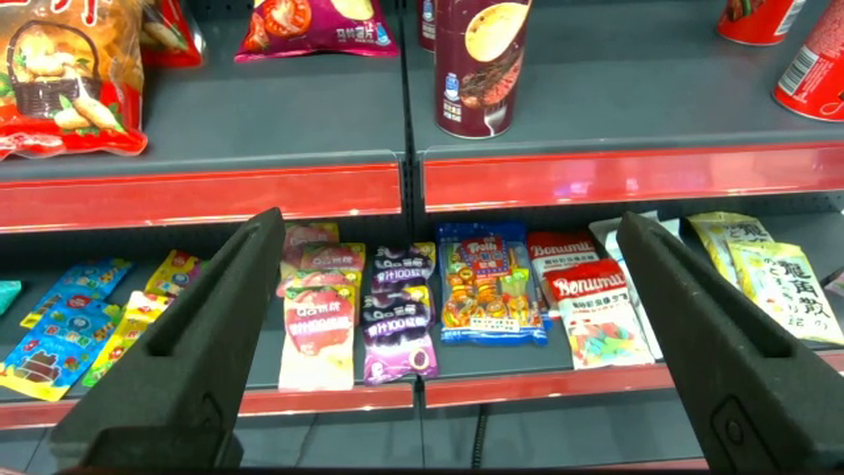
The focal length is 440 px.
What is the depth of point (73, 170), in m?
0.340
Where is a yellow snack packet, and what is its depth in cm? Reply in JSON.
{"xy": [778, 281], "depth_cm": 73.1}
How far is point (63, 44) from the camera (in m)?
0.336
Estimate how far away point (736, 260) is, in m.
0.753
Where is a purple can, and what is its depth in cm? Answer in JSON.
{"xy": [479, 48], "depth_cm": 29.8}
